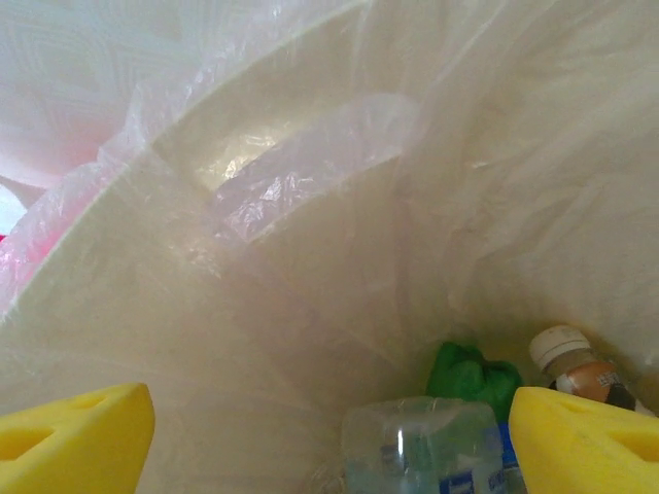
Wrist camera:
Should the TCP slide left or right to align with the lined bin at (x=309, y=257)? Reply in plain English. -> To reach the lined bin at (x=309, y=257), the hand has to go left.
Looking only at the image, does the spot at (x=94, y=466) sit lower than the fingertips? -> Yes.
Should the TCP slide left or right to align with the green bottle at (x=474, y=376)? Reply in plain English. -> To reach the green bottle at (x=474, y=376), the hand has to go right.
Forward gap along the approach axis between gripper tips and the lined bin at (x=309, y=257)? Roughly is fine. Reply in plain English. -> The forward offset of the lined bin at (x=309, y=257) from the gripper's fingertips along the gripper's pointing direction is 9 centimetres.
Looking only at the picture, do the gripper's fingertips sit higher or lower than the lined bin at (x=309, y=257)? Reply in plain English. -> In the picture, the gripper's fingertips appear lower than the lined bin at (x=309, y=257).
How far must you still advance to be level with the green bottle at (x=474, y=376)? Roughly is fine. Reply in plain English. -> The remaining forward travel before the fingers are even with the green bottle at (x=474, y=376) is 13 centimetres.
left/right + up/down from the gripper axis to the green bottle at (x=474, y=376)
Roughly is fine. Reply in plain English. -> The in-plane displacement from the gripper axis to the green bottle at (x=474, y=376) amounts to 9 centimetres to the right and 11 centimetres down.
